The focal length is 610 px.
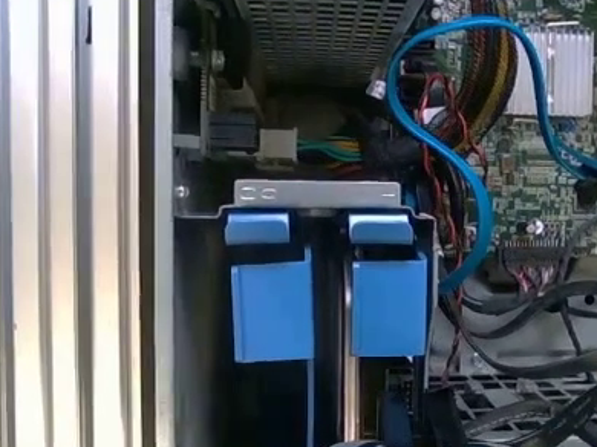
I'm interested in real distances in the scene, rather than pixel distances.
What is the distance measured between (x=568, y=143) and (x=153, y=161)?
0.225 metres

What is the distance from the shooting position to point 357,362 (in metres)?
0.167

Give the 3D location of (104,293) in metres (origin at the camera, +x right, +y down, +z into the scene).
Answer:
(-0.097, 0.035, 0.316)

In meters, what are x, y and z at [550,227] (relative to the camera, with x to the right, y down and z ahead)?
(0.128, 0.002, 0.296)

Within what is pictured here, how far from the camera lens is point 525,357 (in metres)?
0.310

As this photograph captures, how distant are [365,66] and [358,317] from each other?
0.121 metres

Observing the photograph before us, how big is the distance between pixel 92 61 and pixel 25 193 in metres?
0.073

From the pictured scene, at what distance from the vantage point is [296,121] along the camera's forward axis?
294 millimetres

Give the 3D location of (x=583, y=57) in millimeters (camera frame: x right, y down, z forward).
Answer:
(141, -83, 287)

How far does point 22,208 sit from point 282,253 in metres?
0.200

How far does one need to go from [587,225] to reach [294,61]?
6.61 inches

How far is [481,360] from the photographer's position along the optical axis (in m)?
0.306

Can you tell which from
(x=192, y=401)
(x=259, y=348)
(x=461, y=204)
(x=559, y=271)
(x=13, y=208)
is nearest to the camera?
(x=259, y=348)

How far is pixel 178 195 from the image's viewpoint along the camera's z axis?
6.21 inches

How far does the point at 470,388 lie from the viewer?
28.6 cm

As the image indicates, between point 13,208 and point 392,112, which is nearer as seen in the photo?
point 392,112

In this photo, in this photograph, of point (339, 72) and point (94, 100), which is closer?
point (339, 72)

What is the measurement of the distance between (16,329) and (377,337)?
0.732ft

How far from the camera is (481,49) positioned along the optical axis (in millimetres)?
232

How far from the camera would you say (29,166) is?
0.314 m

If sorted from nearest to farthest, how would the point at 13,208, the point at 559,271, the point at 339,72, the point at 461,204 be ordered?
the point at 461,204 → the point at 339,72 → the point at 559,271 → the point at 13,208

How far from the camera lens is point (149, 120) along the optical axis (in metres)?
0.151

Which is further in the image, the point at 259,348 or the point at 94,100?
the point at 94,100
